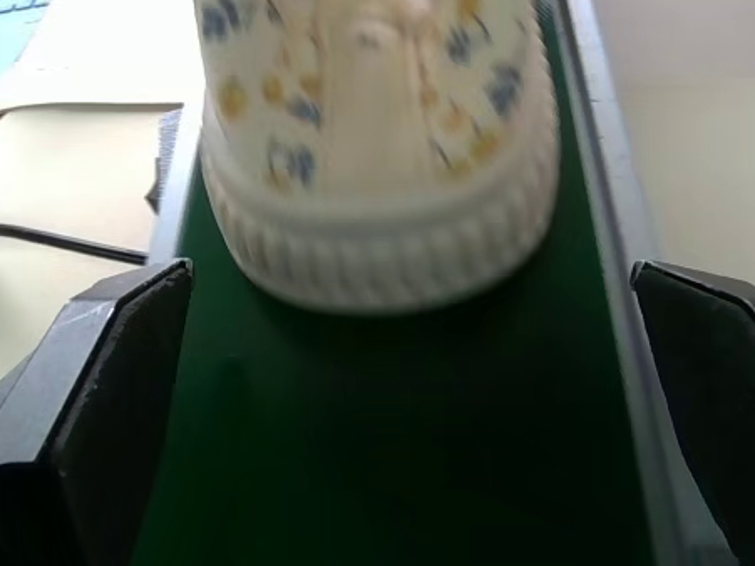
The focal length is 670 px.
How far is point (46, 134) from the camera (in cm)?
25.3
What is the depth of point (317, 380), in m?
0.11
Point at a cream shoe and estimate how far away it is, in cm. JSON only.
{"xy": [374, 81], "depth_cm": 10.5}
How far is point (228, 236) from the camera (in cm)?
11.9
